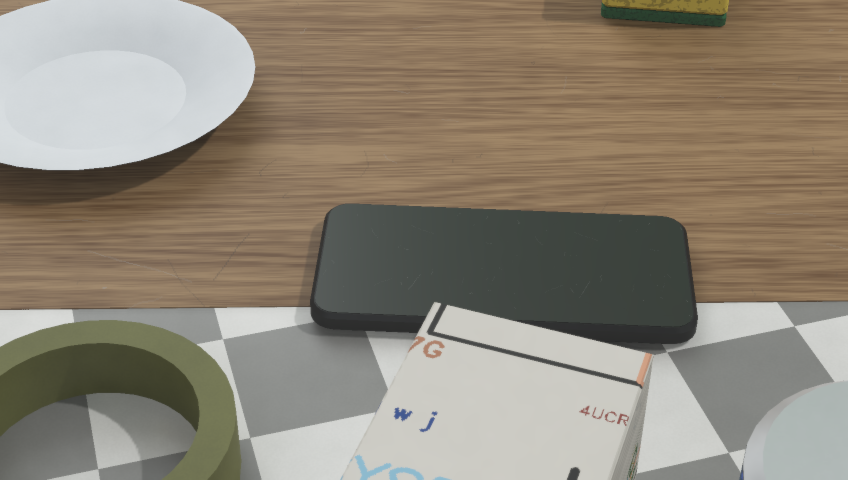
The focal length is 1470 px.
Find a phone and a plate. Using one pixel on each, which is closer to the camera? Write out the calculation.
Phone: pixel (506, 270), depth ≈ 56.2 cm
Plate: pixel (114, 80), depth ≈ 67.1 cm
Compare the depths: 56.2 < 67.1
Answer: phone
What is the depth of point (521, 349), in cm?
40.7
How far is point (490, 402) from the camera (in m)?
0.391
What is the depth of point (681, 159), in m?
0.633
